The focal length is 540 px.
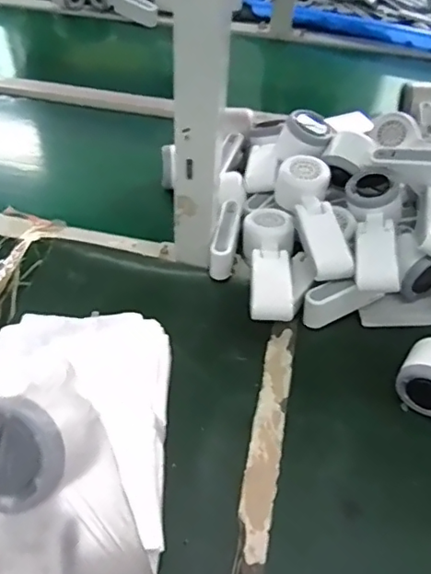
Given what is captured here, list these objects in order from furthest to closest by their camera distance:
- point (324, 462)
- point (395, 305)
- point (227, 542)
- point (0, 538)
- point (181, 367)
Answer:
point (395, 305), point (181, 367), point (324, 462), point (227, 542), point (0, 538)

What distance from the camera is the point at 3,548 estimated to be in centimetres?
28.5

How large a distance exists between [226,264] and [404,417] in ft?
0.775

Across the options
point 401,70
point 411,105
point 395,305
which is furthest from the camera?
point 401,70

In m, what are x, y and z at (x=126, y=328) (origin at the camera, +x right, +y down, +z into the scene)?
(-0.086, 0.040, 0.521)

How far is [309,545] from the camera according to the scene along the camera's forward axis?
17.29 inches

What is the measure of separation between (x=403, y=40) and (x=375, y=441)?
2.877ft

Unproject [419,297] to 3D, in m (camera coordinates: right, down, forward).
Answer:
(0.225, 0.012, 0.615)

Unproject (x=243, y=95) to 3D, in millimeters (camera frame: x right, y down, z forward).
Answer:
(63, -438, 1238)

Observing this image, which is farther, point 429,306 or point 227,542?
point 429,306

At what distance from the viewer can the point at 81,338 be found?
506mm

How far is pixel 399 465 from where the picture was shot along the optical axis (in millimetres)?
489

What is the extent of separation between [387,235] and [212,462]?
295 millimetres

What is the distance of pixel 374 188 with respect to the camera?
609 mm

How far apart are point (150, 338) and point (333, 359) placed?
0.190 metres

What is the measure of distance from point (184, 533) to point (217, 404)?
12.1 cm

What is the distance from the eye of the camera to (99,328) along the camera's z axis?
1.692 ft

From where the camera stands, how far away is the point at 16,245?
64.2 centimetres

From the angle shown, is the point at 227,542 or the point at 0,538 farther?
the point at 227,542

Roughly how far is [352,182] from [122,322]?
0.308 m

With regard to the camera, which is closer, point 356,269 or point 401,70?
point 356,269

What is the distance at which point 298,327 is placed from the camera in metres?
0.580

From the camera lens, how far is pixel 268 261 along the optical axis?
585 millimetres
